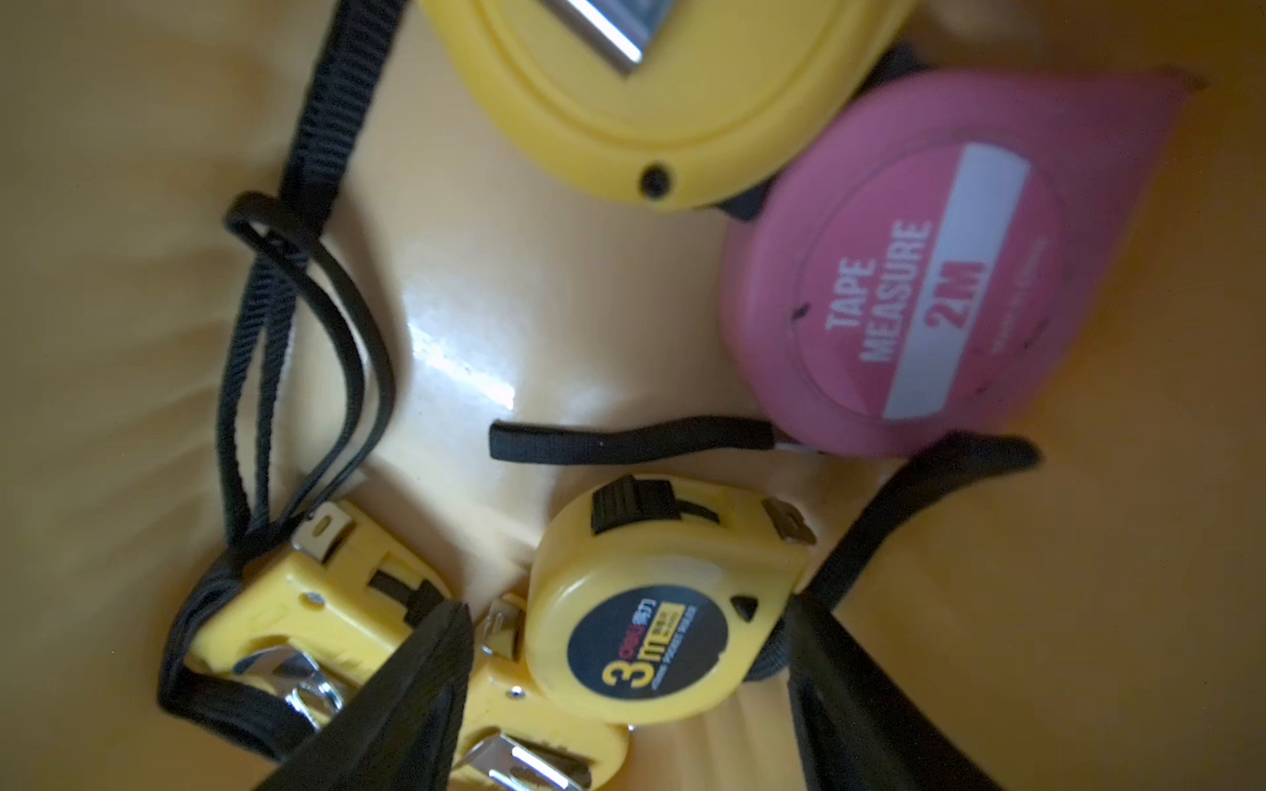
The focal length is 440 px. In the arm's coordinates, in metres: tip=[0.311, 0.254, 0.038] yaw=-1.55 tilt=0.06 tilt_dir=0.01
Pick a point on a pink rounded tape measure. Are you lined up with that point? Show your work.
Pink rounded tape measure: at (916, 267)
Spot straight below the gripper: (626, 605)
Error right in the image ≈ 0.048 m
Error up in the image ≈ 0.071 m
Image right, in the arm's axes = (cos(yaw), sin(yaw)) = (cos(-1.55), sin(-1.55)) = (0.021, -1.000)
Image up, in the arm's axes = (-sin(yaw), cos(yaw)) = (1.000, 0.021)
Move = error right × image right + error up × image up = 0.048 × (0.021, -1.000) + 0.071 × (1.000, 0.021) = (0.072, -0.047) m
Goal = tip + move = (0.311, 0.254) + (0.072, -0.047) = (0.383, 0.207) m
Distance to move = √(0.072² + (-0.047)²) = 0.086 m
Lined up (within 0.02 m)? 0.086 ≥ 0.02, so no
